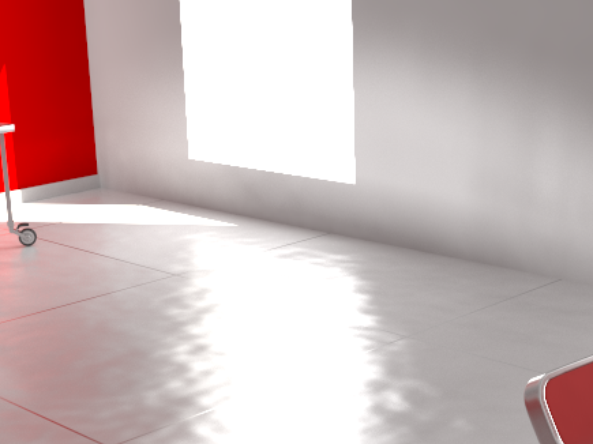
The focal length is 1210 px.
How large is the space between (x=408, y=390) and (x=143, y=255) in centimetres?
242

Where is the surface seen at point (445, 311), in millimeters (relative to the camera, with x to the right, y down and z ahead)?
(645, 390, 5274)

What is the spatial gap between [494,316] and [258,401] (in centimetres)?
134

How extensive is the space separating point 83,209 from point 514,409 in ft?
13.5

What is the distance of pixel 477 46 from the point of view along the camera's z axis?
5.81 m

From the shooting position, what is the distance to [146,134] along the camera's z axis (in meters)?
7.80

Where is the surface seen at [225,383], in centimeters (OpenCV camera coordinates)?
(-27, 60, 449)

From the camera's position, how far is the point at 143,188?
793 cm

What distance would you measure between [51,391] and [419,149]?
8.25 feet

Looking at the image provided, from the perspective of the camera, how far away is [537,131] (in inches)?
222

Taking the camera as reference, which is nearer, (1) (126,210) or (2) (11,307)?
(2) (11,307)

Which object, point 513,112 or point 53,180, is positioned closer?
point 513,112

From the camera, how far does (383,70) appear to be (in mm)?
6257

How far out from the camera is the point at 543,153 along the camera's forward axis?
18.5 ft

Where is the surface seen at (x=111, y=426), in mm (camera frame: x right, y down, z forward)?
(-638, 706, 4106)

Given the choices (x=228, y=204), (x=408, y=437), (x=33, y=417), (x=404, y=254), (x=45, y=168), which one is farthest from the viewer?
(x=45, y=168)

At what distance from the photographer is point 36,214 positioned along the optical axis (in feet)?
24.6

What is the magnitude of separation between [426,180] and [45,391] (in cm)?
249

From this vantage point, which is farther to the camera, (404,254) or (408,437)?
(404,254)

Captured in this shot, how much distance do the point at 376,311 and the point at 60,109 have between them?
11.4 ft

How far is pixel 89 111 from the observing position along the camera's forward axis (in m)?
8.15

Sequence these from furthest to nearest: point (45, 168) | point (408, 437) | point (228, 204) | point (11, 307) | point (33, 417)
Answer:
point (45, 168) → point (228, 204) → point (11, 307) → point (33, 417) → point (408, 437)

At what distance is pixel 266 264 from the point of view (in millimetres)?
6135
